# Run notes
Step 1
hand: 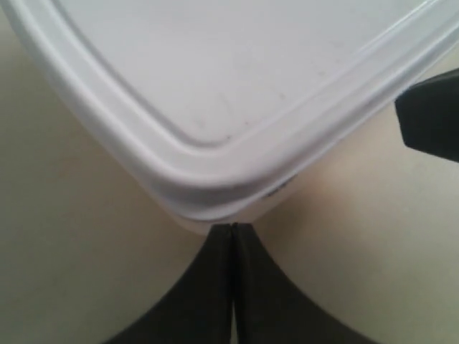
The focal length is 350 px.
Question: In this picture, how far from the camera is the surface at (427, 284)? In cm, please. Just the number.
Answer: 13.9

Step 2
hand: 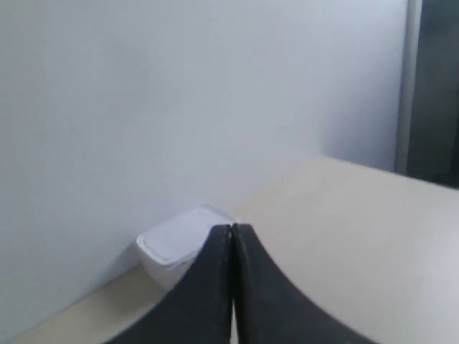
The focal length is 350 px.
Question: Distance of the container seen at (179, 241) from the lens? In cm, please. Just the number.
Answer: 67.2

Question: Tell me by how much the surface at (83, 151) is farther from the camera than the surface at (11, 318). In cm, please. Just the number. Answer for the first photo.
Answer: 3.4

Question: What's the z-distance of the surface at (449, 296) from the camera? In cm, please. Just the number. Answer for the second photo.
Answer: 55.8

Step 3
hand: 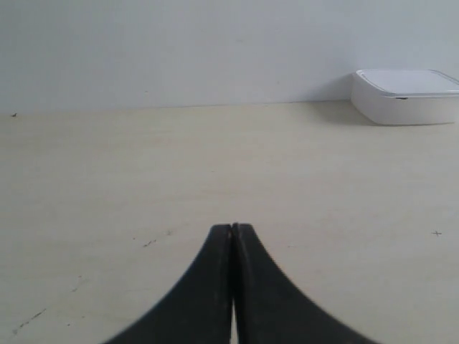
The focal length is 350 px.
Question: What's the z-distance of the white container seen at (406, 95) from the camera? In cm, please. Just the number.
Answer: 59.2

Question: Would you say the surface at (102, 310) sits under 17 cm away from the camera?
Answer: no

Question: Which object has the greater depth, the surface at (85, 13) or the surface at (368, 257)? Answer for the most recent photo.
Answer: surface at (85, 13)

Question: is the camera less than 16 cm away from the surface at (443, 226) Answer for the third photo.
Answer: no

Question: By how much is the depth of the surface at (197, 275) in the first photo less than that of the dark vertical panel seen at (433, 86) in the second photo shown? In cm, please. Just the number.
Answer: 160.1

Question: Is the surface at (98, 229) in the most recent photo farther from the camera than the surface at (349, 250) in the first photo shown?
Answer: yes

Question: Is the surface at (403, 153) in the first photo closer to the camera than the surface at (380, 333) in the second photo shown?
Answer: yes

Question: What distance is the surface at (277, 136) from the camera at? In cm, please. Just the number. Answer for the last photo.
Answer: 57.6

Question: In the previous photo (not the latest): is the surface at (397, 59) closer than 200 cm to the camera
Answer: yes

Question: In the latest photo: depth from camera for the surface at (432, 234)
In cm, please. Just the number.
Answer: 38.5

